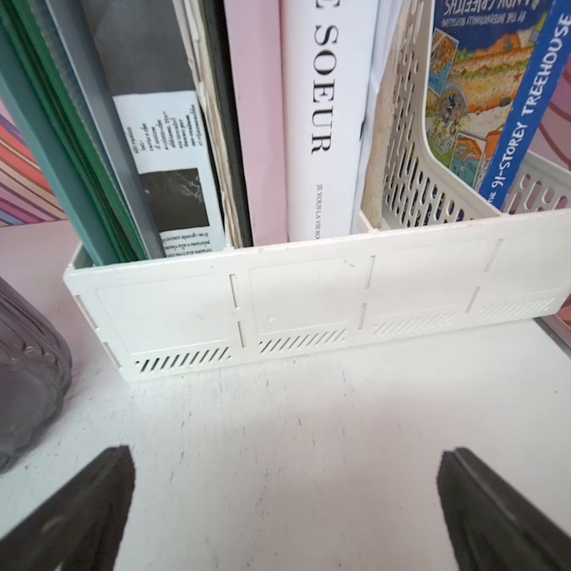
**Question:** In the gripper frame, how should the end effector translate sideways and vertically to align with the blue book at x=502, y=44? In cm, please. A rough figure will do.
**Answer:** The sideways and vertical offset from the gripper's axis to the blue book at x=502, y=44 is 13 cm to the right and 13 cm up.

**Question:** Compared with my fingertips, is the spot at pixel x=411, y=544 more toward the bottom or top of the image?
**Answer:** The spot at pixel x=411, y=544 is closer to the bottom edge than the fingertips.

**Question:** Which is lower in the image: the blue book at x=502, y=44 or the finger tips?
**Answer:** The finger tips are lower in the image.

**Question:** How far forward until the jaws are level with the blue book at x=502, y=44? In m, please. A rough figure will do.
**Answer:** 0.19 m forward.

